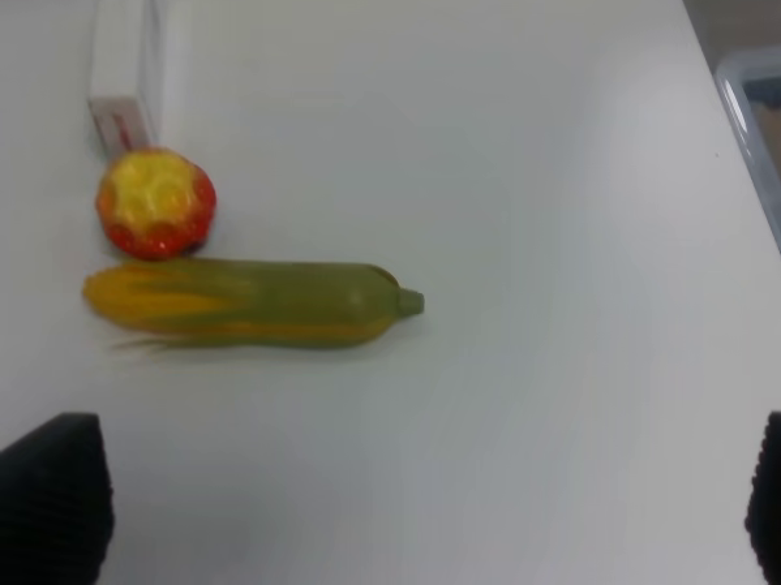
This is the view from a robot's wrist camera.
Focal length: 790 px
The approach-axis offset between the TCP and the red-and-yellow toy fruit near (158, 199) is 348 millimeters.
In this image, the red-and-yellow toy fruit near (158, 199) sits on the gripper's left.
